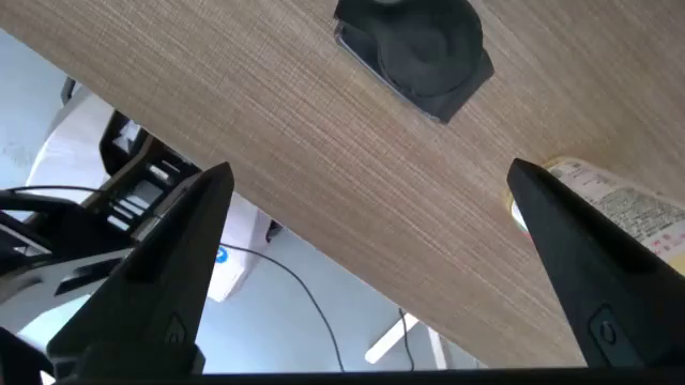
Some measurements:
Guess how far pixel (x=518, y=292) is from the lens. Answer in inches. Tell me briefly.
The camera sees pixel (x=518, y=292) at a depth of 11.2 in.
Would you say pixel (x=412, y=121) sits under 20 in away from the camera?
yes
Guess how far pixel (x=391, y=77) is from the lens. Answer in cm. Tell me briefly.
Pixel (x=391, y=77) has a depth from the camera of 22.9 cm.
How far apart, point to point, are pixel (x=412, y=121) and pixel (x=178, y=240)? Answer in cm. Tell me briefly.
A string stretched from pixel (x=412, y=121) to pixel (x=178, y=240) would measure 19.3 cm.
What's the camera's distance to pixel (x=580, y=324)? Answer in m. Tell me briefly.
The depth of pixel (x=580, y=324) is 0.086 m.
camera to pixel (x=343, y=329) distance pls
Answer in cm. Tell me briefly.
Relative to the camera, pixel (x=343, y=329) sits at a depth of 129.9 cm.
